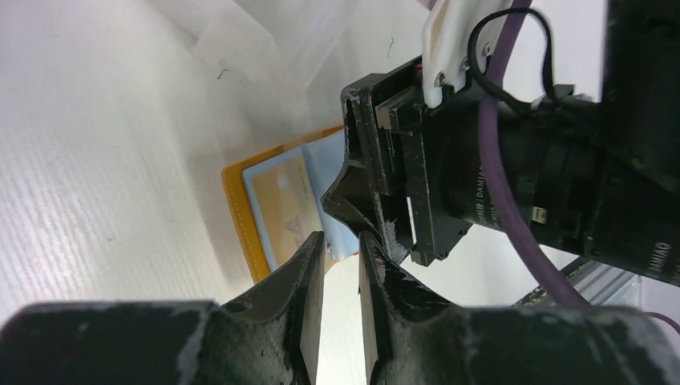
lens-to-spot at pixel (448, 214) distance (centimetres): 16
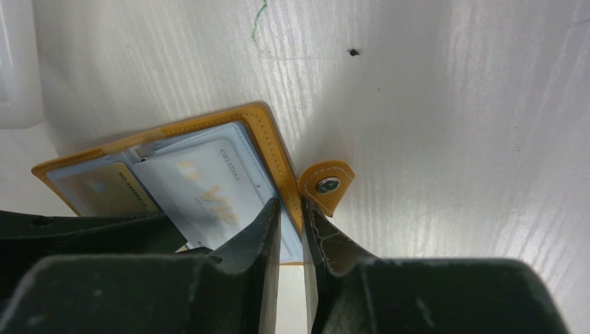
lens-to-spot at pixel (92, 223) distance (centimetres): 16
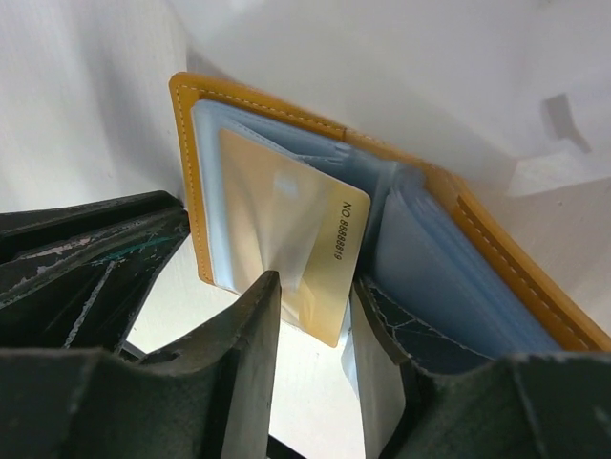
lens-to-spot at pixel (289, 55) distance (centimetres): 12
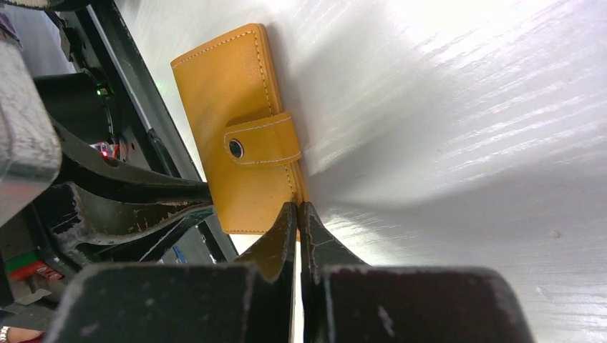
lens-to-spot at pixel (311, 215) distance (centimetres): 12
